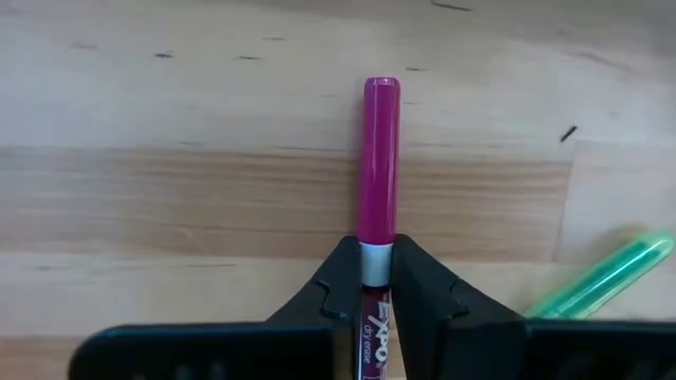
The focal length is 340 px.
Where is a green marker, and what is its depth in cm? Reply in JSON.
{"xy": [597, 279], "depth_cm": 11.0}
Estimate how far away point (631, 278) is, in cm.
11.0
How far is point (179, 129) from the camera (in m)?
0.088
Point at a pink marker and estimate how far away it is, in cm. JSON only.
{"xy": [377, 158], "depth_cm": 9.1}
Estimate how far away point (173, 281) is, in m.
0.096
